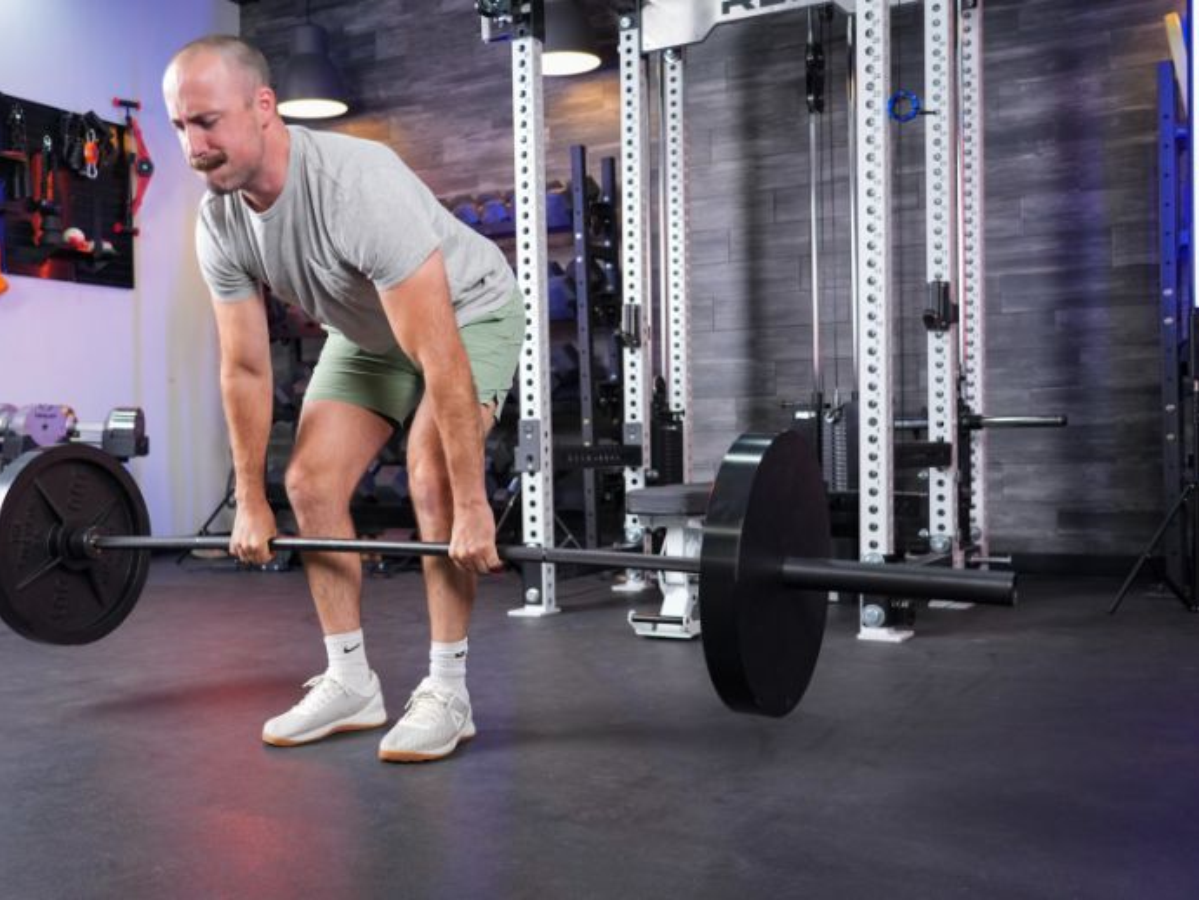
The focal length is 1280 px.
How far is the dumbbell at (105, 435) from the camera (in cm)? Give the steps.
Opposite edges: (68, 434), (147, 434)
Actual size ~ 31.5 cm
Size in the image = 147 - 68 = 79 px
Distance = focal length * actual size / size in the image = 1280 * 31.5 / 79 = 510.4 cm
